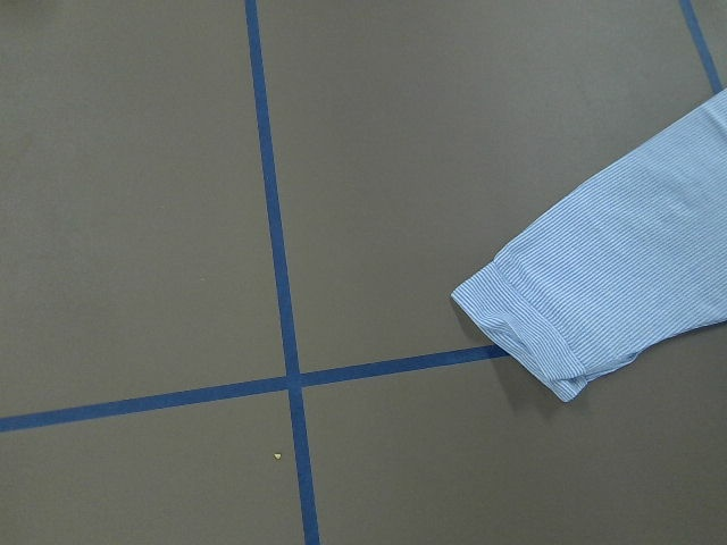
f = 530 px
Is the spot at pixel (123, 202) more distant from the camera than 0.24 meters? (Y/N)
Y
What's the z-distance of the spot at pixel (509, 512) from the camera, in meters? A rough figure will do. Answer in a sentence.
The spot at pixel (509, 512) lies at roughly 0.37 meters from the camera.
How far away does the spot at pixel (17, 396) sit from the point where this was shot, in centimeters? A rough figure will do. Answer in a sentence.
The camera sees the spot at pixel (17, 396) at a depth of 38 centimeters.
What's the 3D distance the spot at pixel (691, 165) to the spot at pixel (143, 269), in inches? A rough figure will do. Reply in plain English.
Straight-line distance, the spot at pixel (691, 165) to the spot at pixel (143, 269): 18 inches.
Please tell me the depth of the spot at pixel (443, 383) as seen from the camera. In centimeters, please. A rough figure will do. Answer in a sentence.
Seen from the camera, the spot at pixel (443, 383) lies at a depth of 39 centimeters.
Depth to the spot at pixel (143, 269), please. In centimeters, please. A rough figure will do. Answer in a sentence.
In camera coordinates, the spot at pixel (143, 269) has a depth of 41 centimeters.
